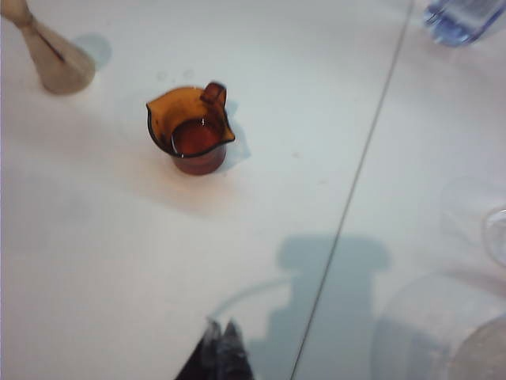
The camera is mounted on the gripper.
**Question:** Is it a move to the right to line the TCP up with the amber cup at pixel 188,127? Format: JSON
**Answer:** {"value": false}

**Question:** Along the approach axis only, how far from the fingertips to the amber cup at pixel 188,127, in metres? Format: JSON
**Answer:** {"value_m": 0.236}

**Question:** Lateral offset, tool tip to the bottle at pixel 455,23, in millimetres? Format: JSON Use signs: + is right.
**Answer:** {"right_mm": 194}

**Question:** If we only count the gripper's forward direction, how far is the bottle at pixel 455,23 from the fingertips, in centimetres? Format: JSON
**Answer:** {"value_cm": 32.2}

